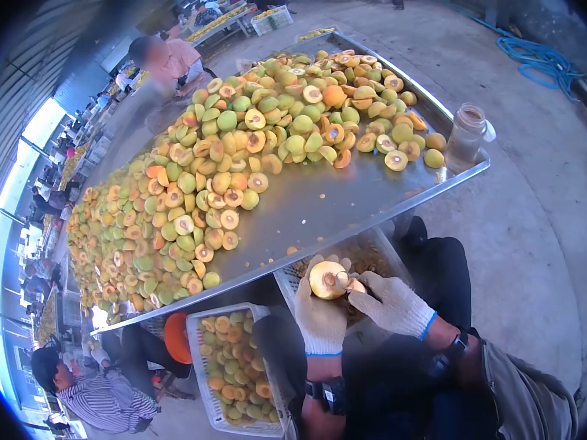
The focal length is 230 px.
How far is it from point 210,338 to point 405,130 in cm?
104.8

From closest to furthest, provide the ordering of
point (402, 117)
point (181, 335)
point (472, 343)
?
1. point (472, 343)
2. point (402, 117)
3. point (181, 335)

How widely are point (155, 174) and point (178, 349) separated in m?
0.80

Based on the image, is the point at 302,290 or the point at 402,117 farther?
the point at 402,117

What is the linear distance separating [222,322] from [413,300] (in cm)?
72.1

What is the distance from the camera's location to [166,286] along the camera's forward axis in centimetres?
67.1

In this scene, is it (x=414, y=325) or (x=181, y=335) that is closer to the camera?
(x=414, y=325)

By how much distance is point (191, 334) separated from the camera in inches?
31.28

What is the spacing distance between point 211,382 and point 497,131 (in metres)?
2.02

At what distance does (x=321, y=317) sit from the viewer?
0.35 m

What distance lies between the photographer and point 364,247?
866 millimetres

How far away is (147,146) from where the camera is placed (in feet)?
4.02

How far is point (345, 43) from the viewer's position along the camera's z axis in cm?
89.5

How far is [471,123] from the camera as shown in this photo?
1.144 feet

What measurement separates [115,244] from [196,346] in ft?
1.77

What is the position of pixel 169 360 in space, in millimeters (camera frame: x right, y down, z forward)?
(-748, 822, 998)

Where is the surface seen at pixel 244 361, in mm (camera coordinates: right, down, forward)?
(-191, 527, 711)

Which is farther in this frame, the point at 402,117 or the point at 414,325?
the point at 402,117

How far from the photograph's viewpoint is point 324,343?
33.2 centimetres

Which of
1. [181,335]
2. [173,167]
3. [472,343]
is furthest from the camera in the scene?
[181,335]

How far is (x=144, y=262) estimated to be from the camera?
64.6 centimetres

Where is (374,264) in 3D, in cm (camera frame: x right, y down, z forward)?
(30.1, 16.6, 78.9)

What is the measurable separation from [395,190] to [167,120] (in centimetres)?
169.5
